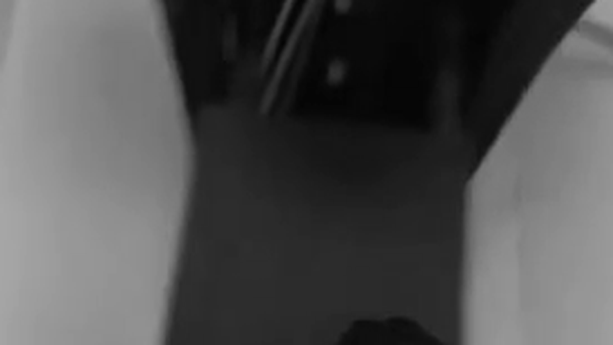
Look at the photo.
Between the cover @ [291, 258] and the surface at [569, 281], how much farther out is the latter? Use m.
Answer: 0.057
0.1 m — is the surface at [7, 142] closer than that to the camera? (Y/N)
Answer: N
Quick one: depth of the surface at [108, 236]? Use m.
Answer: 0.174
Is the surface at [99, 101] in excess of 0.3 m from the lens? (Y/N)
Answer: N
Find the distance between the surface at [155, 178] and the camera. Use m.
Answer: 0.180
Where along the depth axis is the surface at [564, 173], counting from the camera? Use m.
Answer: 0.187
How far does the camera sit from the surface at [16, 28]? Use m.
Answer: 0.196
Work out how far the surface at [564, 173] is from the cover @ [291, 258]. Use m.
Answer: 0.099
